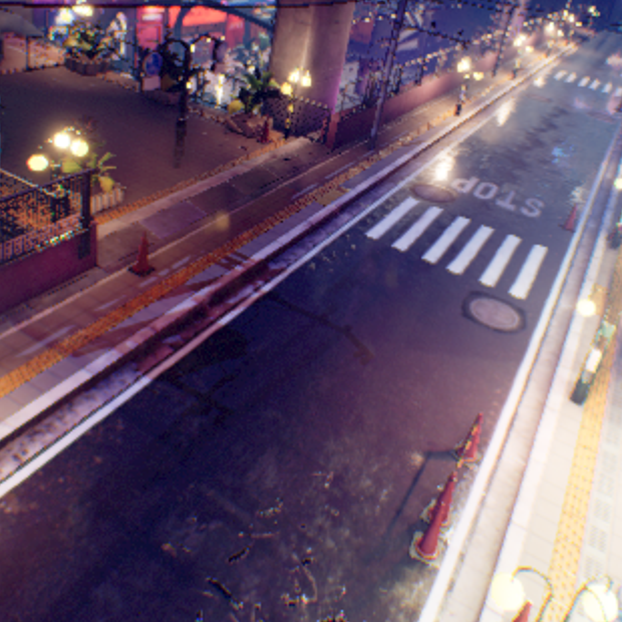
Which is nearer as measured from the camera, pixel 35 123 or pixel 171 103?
pixel 35 123

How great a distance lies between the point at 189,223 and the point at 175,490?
6.82 m

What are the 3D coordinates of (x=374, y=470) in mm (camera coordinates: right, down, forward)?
(944, 2206, 9996)

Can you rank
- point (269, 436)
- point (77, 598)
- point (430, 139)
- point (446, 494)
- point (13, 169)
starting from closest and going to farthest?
1. point (77, 598)
2. point (446, 494)
3. point (269, 436)
4. point (13, 169)
5. point (430, 139)

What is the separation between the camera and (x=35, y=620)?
25.1 ft

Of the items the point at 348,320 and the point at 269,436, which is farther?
the point at 348,320

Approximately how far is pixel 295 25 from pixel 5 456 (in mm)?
14903

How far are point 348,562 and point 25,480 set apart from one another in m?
4.22

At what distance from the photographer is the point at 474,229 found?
17302 millimetres

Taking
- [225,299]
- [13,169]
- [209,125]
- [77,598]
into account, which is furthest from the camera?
[209,125]

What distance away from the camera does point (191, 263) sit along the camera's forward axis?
1322 cm

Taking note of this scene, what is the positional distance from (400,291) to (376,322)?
1.39 metres

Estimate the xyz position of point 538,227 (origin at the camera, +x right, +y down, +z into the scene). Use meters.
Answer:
(6.58, -2.47, 18.14)

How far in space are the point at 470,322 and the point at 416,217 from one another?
15.3 ft

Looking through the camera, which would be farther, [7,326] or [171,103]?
[171,103]

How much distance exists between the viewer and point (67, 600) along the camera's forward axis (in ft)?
25.8

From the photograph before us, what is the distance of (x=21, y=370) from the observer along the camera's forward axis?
1013cm

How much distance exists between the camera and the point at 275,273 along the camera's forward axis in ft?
45.4

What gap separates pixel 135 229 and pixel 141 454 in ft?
18.4

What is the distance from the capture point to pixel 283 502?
9.30m

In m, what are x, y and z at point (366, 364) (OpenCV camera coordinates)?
(1.01, 0.84, 11.91)

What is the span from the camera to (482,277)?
15.2m

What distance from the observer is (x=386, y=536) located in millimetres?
9141
